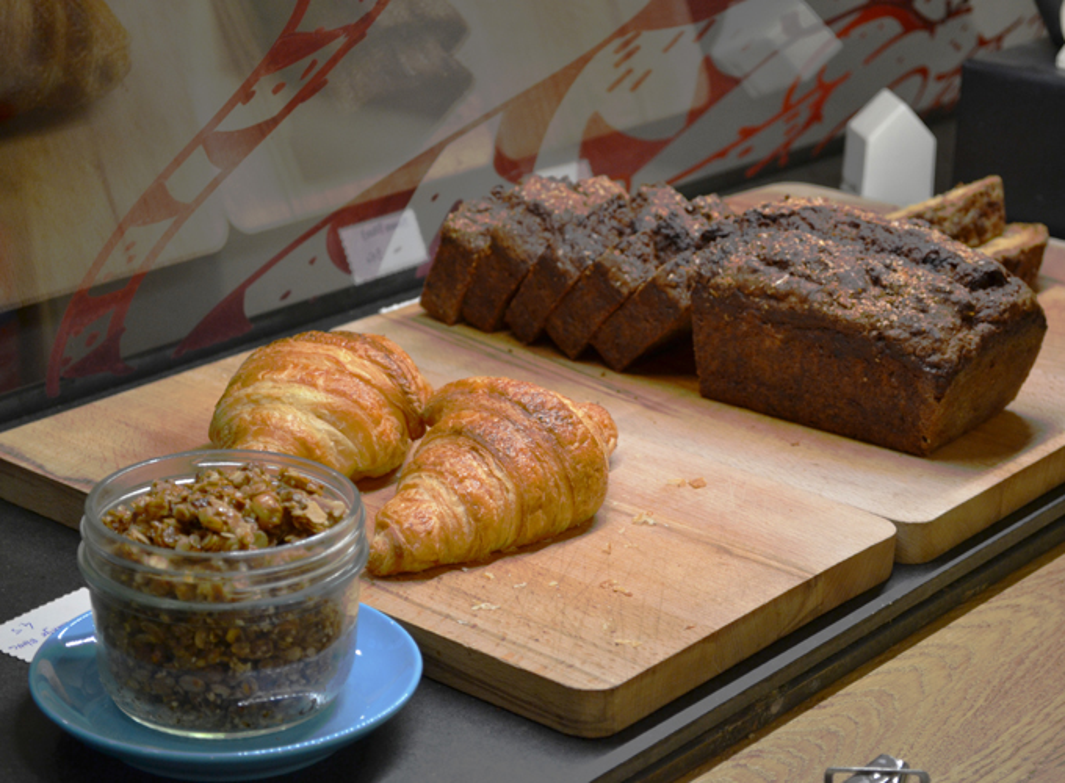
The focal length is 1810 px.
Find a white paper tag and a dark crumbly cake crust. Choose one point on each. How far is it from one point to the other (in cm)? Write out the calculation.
White paper tag: pixel (382, 245), depth ≈ 105.0 cm
Dark crumbly cake crust: pixel (859, 324), depth ≈ 84.9 cm
Offset in the image plane ≈ 24.6 cm
Depth offset = 105.0 − 84.9 = 20.1 cm
Total distance = √(offset in the image plane² + depth offset²) = √(24.6² + 20.1²) = 31.8 cm
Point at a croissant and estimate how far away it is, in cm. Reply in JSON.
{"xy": [494, 475], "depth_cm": 74.8}
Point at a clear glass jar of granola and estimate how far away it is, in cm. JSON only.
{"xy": [223, 588], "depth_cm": 61.1}
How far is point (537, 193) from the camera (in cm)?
98.5
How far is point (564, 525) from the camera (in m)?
0.761
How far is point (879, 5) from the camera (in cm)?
135.9
